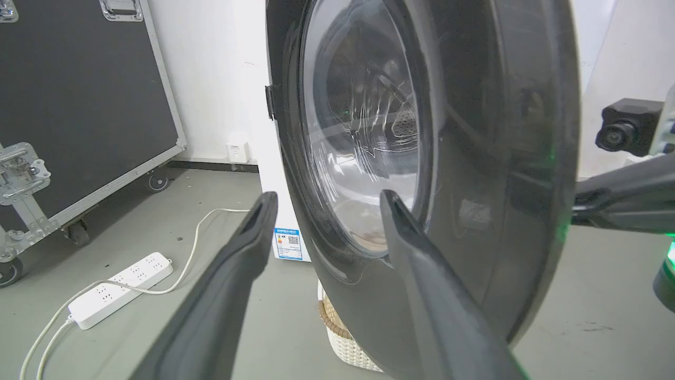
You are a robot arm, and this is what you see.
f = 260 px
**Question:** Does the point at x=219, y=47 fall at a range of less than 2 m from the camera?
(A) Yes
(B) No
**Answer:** A

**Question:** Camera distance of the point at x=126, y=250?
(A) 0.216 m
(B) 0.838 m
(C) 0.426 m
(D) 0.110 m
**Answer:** B

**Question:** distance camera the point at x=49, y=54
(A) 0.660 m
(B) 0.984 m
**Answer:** A

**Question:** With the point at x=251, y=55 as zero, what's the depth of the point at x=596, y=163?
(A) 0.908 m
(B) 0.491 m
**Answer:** B

